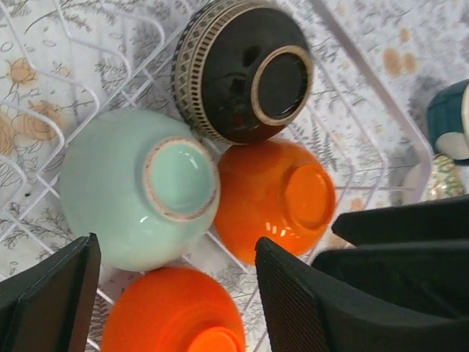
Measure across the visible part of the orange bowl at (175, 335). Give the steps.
Actual size: about 9.6 cm
Edge pixels: (103, 334), (244, 334)
Size in pixels = 244 - 103 = 141 px
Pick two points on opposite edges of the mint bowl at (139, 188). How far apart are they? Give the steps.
Actual size: about 10.7 cm
Edge pixels: (81, 132), (196, 243)
Size in pixels = sqrt((196 - 81)^2 + (243 - 132)^2) = 160 px
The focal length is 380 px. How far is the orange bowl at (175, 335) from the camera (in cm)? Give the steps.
Depth = focal length * actual size / size in pixels = 380 * 9.6 / 141 = 25.9 cm
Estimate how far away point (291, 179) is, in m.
0.29
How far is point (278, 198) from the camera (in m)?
0.29
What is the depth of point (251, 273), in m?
0.36
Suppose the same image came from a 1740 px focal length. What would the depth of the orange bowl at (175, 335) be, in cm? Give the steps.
Depth = focal length * actual size / size in pixels = 1740 * 9.6 / 141 = 118.5 cm
